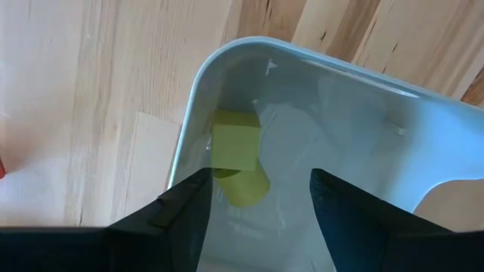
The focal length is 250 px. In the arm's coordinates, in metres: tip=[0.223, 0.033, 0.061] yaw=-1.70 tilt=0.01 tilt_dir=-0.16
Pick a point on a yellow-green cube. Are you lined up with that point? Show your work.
Yellow-green cube: at (236, 140)
Going straight down, the gripper lands at: (260, 146)
Error right in the picture ≈ -0.015 m
Error up in the picture ≈ 0.004 m
Picture right, in the arm's axes = (cos(yaw), sin(yaw)) = (cos(-1.70), sin(-1.70)) = (-0.129, -0.992)
Picture up, in the arm's axes = (-sin(yaw), cos(yaw)) = (0.992, -0.129)
Move = error right × picture right + error up × picture up = -0.015 × (-0.129, -0.992) + 0.004 × (0.992, -0.129) = (0.006, 0.014) m
Target = tip + move = (0.223, 0.033) + (0.006, 0.014) = (0.229, 0.047) m
Length of the move = √(0.006² + 0.014²) = 0.015 m
Lined up (within 0.02 m)? 0.015 < 0.02, so yes
